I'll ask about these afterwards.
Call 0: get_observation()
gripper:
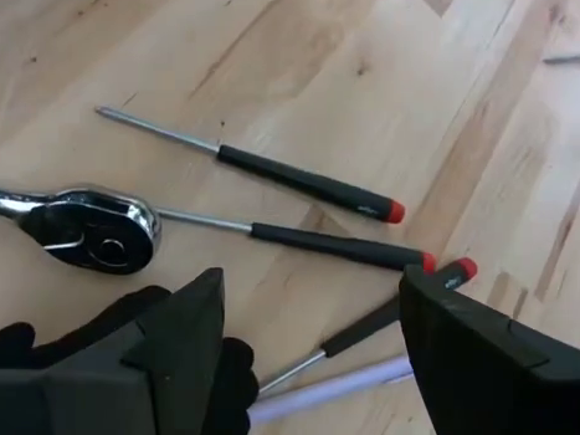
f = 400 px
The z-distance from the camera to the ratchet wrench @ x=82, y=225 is 159 millimetres.
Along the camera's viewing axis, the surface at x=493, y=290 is 268 millimetres out.
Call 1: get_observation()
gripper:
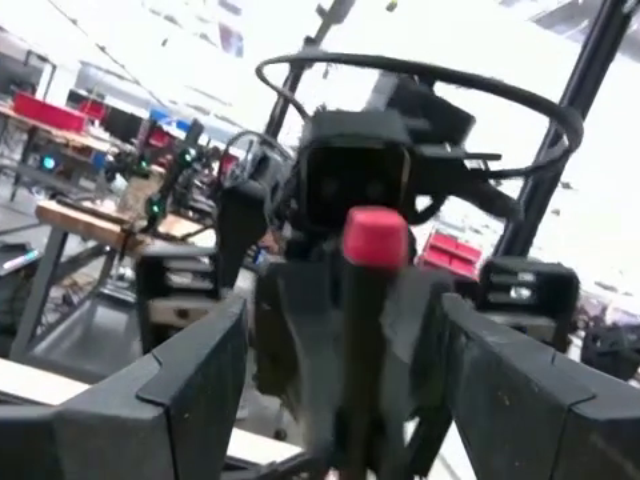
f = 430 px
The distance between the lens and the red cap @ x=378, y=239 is 100 millimetres.
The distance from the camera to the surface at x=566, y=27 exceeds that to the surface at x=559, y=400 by 2589 millimetres.
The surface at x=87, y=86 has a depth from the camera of 4564 millimetres.
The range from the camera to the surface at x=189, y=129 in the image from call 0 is 208 millimetres.
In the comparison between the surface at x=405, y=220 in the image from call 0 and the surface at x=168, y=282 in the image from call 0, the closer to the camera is the surface at x=168, y=282 in the image from call 0.
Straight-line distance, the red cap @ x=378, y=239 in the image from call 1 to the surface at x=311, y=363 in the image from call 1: 54 millimetres.
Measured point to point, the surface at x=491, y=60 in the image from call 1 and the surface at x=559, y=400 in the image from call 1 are 3932 millimetres apart.
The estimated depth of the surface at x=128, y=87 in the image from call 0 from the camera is 200 millimetres.
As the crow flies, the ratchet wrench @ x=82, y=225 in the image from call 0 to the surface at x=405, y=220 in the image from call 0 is 180 millimetres.
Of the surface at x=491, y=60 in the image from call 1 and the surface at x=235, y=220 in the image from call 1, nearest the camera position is the surface at x=235, y=220 in the image from call 1.
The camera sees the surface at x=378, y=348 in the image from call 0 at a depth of 227 millimetres.
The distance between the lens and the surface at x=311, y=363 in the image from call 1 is 134 millimetres.
